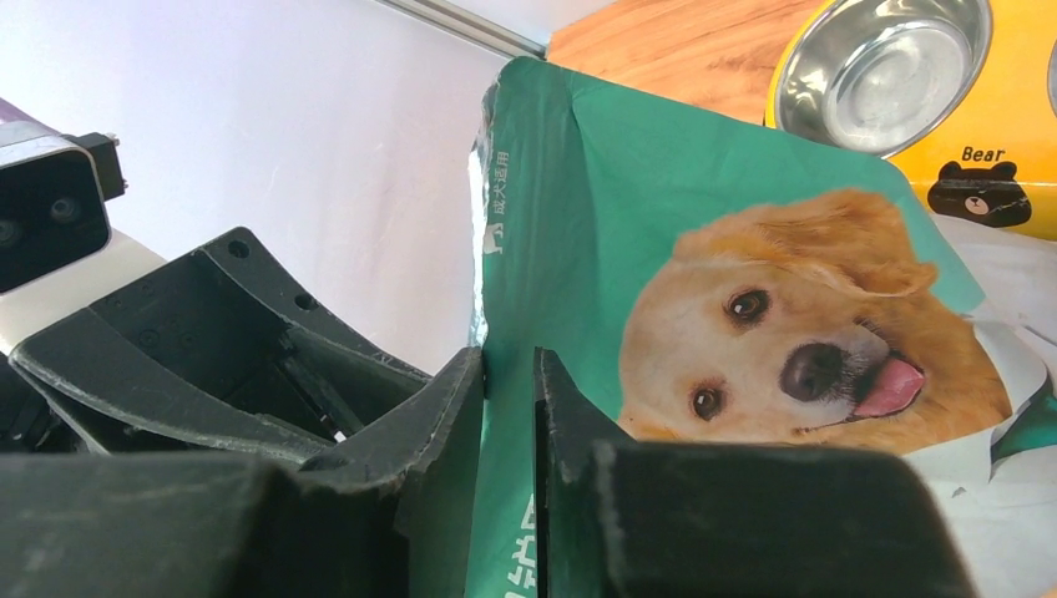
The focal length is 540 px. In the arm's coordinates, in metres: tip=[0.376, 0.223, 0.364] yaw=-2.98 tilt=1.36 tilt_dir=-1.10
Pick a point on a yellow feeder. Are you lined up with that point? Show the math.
Yellow feeder: pixel (915, 81)
Where the gripper would land if lowered straight down: (661, 380)
Error right in the image: about 0.023 m
Error up in the image: about 0.235 m
Image right, in the arm's axes = (cos(yaw), sin(yaw)) = (cos(-2.98), sin(-2.98)) = (-0.987, -0.161)
Image up, in the arm's axes = (-sin(yaw), cos(yaw)) = (0.161, -0.987)
Move = error right * image right + error up * image up = 0.023 * (-0.987, -0.161) + 0.235 * (0.161, -0.987) = (0.015, -0.236) m
New position = tip + move = (0.376, 0.223) + (0.015, -0.236) = (0.391, -0.013) m
Length of the move = sqrt(0.015^2 + (-0.236)^2) = 0.236 m
Lined up (within 0.02 m)? 0.236 >= 0.02, so no
